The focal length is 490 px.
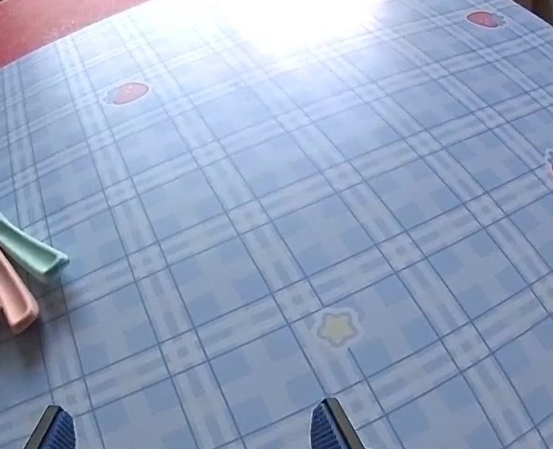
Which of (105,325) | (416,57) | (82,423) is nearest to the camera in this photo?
(82,423)

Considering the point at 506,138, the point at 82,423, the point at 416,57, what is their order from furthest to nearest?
the point at 416,57, the point at 506,138, the point at 82,423

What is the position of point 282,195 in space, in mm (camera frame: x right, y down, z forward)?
(3, -14, 233)

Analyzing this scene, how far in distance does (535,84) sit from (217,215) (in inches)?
8.78

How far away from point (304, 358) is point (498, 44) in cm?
26.6

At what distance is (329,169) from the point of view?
0.241 metres

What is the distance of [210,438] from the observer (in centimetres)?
16.4

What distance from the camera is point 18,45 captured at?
1.265 ft

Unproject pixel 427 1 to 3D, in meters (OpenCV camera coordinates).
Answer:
(0.125, -0.178, 0.347)

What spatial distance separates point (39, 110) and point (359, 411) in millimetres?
283

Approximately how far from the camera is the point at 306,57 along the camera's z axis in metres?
0.306

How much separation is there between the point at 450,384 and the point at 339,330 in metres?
0.049

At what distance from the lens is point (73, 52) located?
35.2 cm

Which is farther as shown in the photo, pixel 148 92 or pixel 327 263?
pixel 148 92

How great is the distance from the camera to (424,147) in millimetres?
246

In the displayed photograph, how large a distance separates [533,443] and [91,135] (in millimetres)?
279

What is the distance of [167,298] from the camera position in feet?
0.664

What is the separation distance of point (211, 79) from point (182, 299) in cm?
15.8

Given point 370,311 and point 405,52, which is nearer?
point 370,311

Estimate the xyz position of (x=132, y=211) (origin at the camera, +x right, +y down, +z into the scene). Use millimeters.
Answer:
(-71, -8, 236)

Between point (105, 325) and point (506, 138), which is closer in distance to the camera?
point (105, 325)

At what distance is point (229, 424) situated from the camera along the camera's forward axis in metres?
0.167

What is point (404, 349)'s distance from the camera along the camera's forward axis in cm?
18.0
